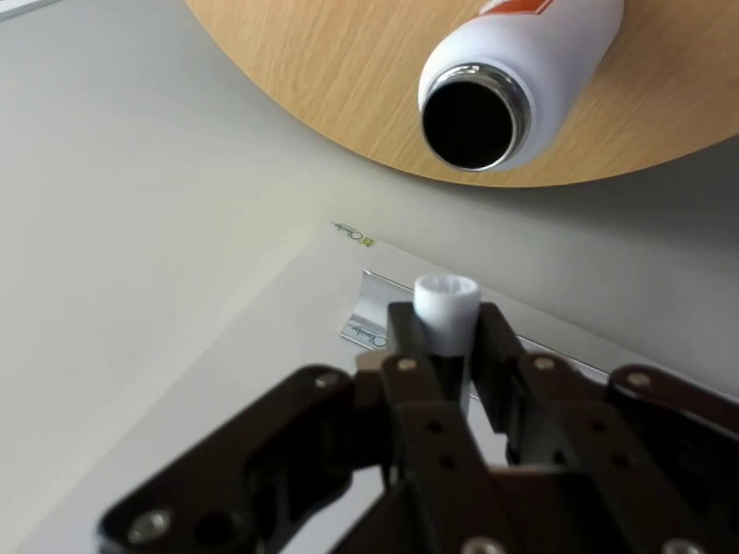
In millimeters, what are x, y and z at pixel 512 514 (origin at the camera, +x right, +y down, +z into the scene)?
(21, 35, 85)

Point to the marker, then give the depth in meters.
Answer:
(448, 312), 0.156 meters

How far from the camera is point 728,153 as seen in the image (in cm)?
81.7

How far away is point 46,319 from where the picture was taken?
0.475 m

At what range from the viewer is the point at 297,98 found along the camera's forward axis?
66.7 centimetres

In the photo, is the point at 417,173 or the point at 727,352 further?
the point at 417,173

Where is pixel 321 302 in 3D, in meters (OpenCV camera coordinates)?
(-0.043, 0.023, 0.502)

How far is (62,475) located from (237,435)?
35.3cm

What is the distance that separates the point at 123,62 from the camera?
0.817 metres

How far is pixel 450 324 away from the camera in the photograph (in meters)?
0.157

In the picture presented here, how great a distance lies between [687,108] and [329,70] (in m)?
0.349

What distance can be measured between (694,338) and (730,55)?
253 mm

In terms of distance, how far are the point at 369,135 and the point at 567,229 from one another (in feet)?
0.821

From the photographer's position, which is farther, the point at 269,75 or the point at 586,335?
the point at 269,75

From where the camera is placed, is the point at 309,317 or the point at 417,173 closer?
the point at 309,317

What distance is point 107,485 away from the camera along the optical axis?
0.364 metres

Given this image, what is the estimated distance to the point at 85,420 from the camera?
41.3cm

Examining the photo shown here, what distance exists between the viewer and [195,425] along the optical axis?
1.323 feet
